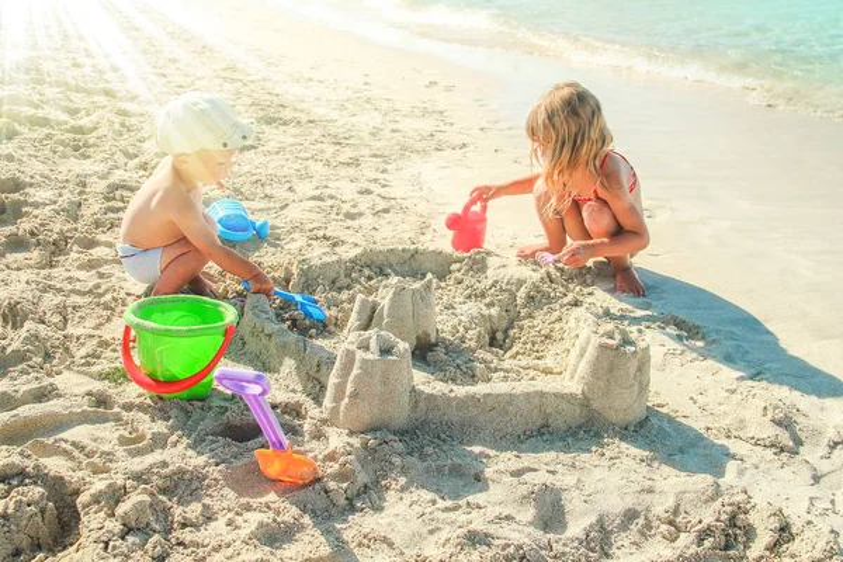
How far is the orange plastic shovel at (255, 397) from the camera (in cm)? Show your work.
Edges: (231, 368), (298, 485)
Actual span ≈ 36.4 cm
Apparent span = √((298 - 231)² + (485 - 368)²) = 135 px
Focal length ≈ 820 px
Depth = focal length · actual span / apparent span = 820 · 36.4 / 135 = 221.1 cm
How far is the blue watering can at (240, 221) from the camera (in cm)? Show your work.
Edges: (211, 204), (265, 239)
Actual span ≈ 31.0 cm
Apparent span = √((265 - 211)² + (239 - 204)²) = 64 px
Depth = focal length · actual span / apparent span = 820 · 31.0 / 64 = 397.2 cm
